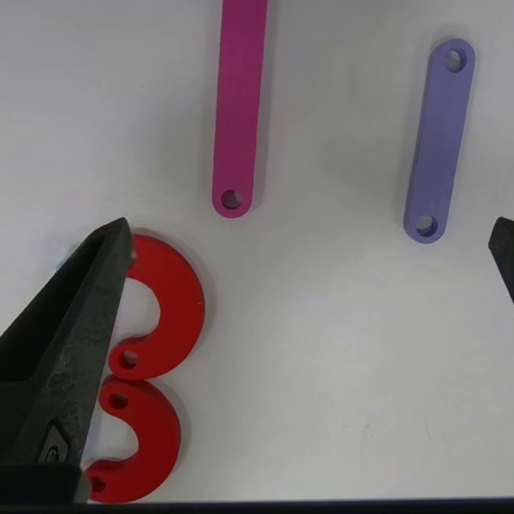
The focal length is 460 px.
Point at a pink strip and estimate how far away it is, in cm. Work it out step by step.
Position in the image: (238, 120)
Endpoints: (216, 106), (258, 109)
Span in the image = √((258 − 216)² + (109 − 106)²) = 42 px
True span ≈ 1.8 cm
Depth = focal length × true span / span in the image = 460 × 1.8 / 42 = 19.7 cm
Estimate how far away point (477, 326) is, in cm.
22.9
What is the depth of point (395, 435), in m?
0.24
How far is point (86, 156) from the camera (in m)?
0.21
